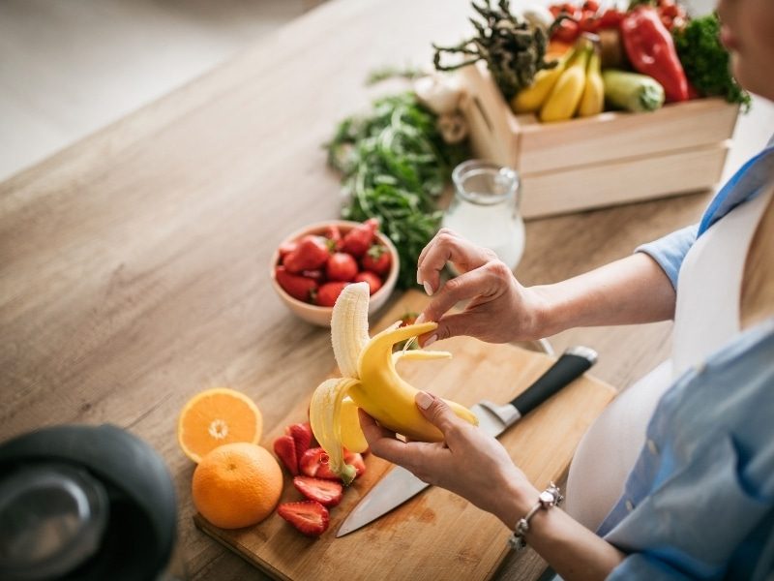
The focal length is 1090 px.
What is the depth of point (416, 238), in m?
1.229
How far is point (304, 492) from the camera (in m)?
0.996
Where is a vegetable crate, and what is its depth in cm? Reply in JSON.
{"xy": [599, 150], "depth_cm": 126.4}
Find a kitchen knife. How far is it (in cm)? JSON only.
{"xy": [487, 422], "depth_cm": 104.6}
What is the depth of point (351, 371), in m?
0.953
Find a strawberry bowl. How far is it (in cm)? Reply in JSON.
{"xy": [332, 266], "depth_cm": 116.0}
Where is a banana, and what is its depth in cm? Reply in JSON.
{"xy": [368, 383], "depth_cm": 94.1}
